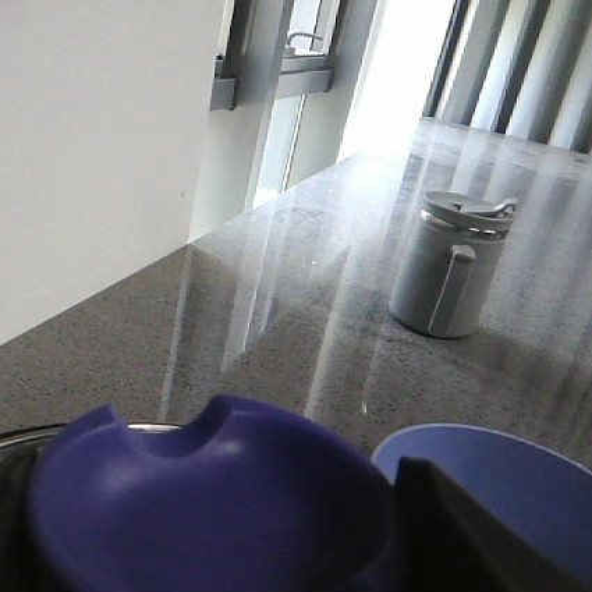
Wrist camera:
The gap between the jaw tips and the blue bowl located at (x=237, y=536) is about 0.6 in.
